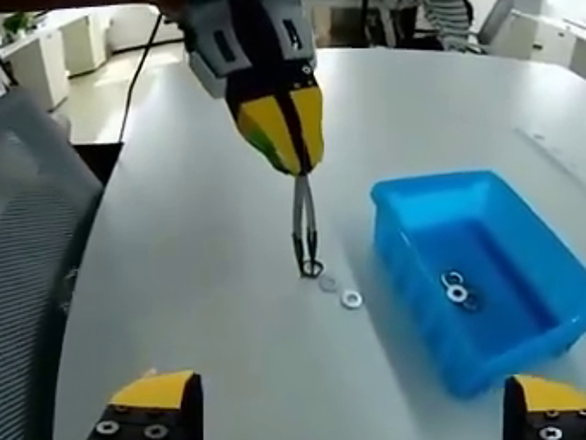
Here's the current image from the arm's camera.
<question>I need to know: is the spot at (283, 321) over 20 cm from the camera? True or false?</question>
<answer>true</answer>
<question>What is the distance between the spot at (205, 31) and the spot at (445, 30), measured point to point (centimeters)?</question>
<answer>Roughly 227 cm.</answer>
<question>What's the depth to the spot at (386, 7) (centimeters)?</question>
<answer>About 194 cm from the camera.</answer>
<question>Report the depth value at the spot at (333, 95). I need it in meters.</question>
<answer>The camera is 0.56 m from the spot at (333, 95).</answer>
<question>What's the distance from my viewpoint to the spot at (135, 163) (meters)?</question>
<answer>0.42 m.</answer>
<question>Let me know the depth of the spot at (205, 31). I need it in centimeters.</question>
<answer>The camera is 19 cm from the spot at (205, 31).</answer>
